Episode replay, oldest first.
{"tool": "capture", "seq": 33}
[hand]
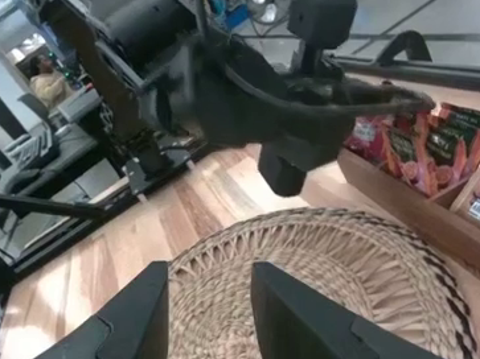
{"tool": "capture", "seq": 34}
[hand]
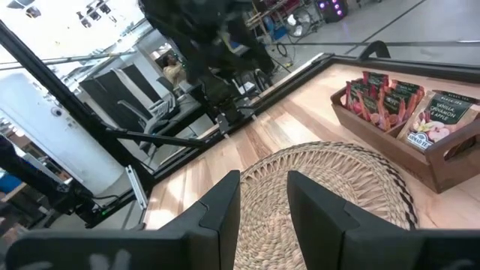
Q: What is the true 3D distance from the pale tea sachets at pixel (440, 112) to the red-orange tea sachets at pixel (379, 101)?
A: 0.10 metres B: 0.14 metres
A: A
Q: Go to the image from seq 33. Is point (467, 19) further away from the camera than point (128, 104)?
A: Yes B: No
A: A
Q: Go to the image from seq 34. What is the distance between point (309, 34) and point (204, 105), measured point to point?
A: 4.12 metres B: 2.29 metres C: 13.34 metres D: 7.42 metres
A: A
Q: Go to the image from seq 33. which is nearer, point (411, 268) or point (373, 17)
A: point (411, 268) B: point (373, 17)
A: A
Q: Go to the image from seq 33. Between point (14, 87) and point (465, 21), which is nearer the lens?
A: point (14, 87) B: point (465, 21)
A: B
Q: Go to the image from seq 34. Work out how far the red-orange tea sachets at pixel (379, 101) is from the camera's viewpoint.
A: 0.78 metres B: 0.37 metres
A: B
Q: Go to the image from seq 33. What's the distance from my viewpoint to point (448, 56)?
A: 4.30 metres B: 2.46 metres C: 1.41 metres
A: B
